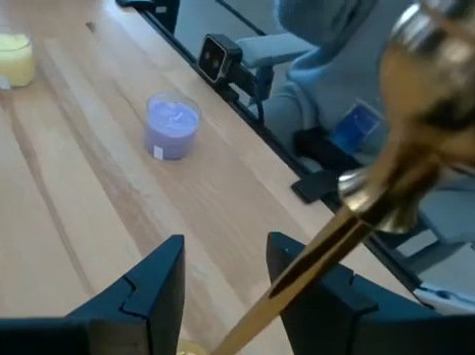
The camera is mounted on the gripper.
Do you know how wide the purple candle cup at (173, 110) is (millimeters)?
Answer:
around 45 mm
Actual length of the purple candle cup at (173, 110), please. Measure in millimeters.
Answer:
around 65 mm
